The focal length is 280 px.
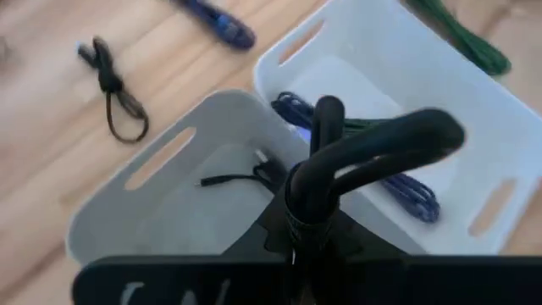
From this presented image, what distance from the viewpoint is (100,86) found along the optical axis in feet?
0.78

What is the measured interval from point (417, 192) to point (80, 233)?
0.24m

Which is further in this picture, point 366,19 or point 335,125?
point 366,19

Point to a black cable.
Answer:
(372,148)

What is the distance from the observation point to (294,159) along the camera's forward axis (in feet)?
0.65

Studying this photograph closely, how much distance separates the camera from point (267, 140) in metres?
0.21

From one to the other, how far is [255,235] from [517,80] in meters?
0.39

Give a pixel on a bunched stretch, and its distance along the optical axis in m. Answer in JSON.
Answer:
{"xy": [298, 222], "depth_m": 0.067}

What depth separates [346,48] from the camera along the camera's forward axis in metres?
0.27

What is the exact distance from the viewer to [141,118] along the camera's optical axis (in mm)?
247

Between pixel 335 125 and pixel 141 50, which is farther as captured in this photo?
pixel 141 50

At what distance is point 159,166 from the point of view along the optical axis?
192 millimetres

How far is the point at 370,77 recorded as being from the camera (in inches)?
10.98

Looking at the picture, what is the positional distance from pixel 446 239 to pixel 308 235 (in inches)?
8.02

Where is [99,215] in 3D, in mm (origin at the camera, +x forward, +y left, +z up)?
(156, 100, -35)

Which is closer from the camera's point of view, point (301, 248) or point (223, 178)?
point (301, 248)

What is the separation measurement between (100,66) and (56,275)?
0.18 metres

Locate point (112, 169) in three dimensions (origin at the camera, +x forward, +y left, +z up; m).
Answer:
(0.233, 0.138, -0.013)

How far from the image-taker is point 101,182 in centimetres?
22.9
